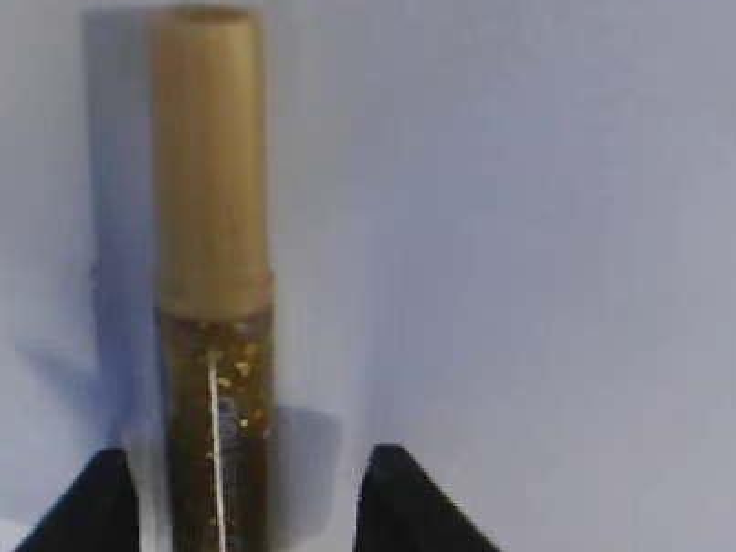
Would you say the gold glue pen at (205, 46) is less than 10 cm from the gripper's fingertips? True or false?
True.

